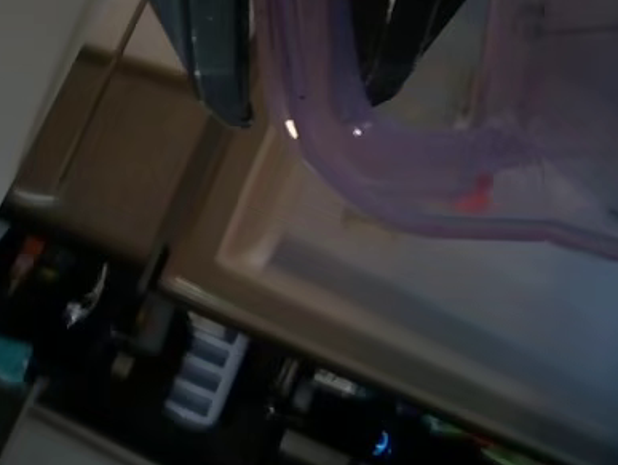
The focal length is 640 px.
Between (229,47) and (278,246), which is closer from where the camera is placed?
(229,47)

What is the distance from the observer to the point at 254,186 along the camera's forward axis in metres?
0.380

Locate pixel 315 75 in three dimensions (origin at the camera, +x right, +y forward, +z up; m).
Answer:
(0.001, 0.088, 0.022)

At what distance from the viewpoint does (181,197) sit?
15.07 inches

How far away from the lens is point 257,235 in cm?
38.4

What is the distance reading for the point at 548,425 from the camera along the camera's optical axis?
1.630 feet

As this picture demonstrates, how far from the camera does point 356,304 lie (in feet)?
1.400

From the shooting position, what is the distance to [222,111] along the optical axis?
0.085 metres

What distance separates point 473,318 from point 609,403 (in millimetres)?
139

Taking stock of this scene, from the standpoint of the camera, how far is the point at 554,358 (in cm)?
49.4

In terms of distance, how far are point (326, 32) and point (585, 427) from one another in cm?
49.8

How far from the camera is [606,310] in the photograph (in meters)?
0.503

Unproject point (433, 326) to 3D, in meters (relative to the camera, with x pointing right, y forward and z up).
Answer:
(0.085, 0.453, -0.064)

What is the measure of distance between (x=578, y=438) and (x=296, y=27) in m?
0.499

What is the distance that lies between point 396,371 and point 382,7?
39.2cm

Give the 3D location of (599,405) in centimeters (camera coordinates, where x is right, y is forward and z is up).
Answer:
(21.7, 51.0, -12.8)

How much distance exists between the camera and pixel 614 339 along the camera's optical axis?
0.509 meters

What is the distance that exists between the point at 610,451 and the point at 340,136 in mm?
509

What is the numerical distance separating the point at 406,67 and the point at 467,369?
412mm
